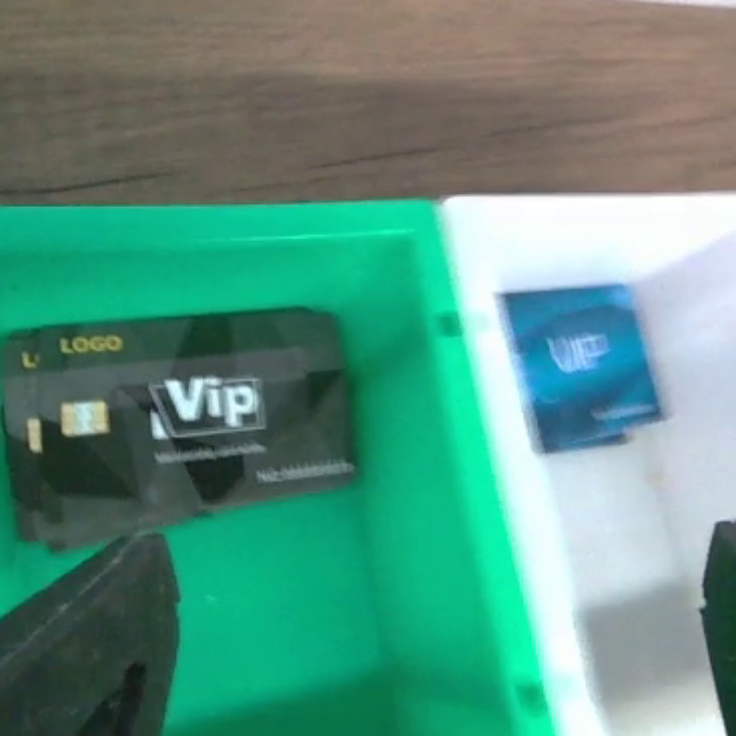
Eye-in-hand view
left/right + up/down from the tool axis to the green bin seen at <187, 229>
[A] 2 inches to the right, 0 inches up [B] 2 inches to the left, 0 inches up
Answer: B
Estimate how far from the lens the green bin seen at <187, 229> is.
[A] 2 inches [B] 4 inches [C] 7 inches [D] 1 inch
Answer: C
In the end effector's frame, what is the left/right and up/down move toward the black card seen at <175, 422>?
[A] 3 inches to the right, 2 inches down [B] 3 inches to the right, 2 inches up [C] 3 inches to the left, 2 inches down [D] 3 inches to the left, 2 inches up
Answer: C
